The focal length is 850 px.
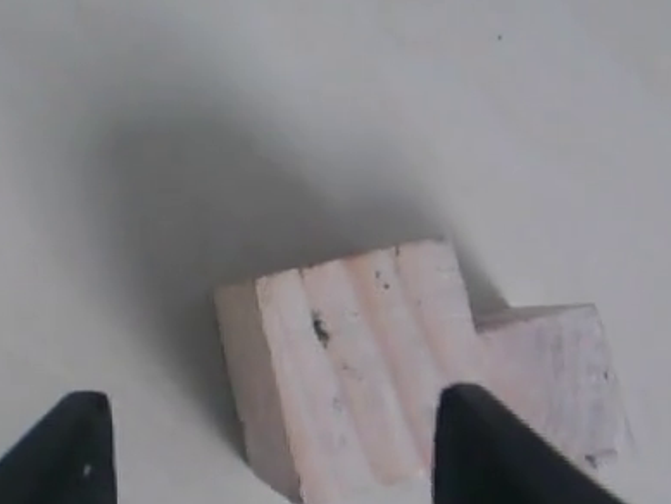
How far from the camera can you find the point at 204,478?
0.748 ft

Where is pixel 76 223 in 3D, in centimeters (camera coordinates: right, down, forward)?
(-6.9, -0.8, 22.3)

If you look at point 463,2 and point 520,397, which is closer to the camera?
point 520,397

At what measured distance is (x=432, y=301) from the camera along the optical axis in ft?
0.65

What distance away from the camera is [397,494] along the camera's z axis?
246 mm

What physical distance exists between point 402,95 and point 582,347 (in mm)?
91

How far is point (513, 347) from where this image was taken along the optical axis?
0.693ft

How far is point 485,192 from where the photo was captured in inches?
10.43

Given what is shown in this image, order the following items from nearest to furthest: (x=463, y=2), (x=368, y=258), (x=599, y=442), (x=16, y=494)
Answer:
1. (x=16, y=494)
2. (x=368, y=258)
3. (x=599, y=442)
4. (x=463, y=2)

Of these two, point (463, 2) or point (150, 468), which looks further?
point (463, 2)

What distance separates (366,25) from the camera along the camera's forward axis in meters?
0.26

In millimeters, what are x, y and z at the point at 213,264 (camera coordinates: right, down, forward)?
(-34, 4, 234)

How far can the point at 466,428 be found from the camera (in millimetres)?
105

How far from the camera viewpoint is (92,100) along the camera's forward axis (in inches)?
8.94

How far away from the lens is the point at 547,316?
21.7cm

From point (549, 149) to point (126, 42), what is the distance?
5.31 inches

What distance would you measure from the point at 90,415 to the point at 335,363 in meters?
0.09

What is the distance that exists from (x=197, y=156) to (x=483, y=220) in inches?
3.54

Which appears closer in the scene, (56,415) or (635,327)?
(56,415)

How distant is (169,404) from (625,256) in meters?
0.15

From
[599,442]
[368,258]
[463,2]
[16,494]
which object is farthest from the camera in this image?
[463,2]

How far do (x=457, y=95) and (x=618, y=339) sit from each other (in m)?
0.09

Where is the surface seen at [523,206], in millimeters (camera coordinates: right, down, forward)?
(58, -14, 269)
